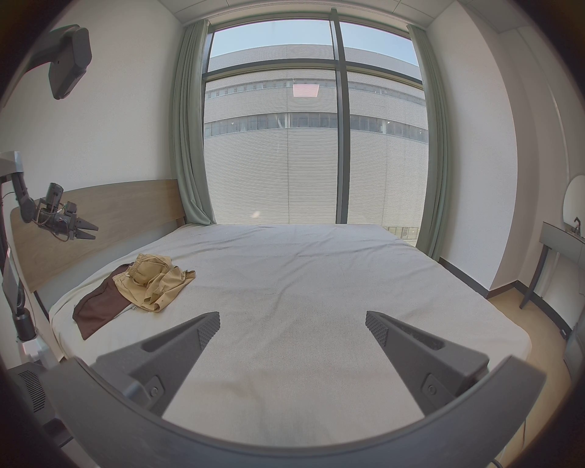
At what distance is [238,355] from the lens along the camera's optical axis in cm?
30.4

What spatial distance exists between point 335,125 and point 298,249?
50.28 inches

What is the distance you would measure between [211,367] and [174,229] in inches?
58.26

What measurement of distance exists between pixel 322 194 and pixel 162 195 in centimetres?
150.6

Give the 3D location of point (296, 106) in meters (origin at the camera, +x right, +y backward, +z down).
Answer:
(0.043, -1.274, -1.235)

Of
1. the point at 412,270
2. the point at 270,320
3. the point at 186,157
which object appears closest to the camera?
the point at 270,320

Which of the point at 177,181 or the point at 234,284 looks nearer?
the point at 234,284

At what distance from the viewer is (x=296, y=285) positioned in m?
0.569

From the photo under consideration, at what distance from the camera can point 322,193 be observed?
1523mm

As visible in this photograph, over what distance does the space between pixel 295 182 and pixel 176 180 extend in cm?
119.6

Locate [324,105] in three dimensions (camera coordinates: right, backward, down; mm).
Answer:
(323, -1266, -1249)

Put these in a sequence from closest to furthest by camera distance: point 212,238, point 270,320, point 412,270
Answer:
point 270,320
point 412,270
point 212,238

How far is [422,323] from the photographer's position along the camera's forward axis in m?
0.336

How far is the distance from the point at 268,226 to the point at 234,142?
35.46 inches

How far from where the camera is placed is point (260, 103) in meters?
1.264

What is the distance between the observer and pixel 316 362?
0.944ft

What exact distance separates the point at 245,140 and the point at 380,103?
1.383m

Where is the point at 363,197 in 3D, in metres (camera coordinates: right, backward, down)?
(0.687, -1.411, -0.345)

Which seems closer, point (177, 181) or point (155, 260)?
point (155, 260)

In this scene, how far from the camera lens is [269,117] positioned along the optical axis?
130.9cm

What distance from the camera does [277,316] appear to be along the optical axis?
1.406 feet

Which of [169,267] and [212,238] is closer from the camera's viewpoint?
[169,267]

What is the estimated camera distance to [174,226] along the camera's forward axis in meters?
1.321
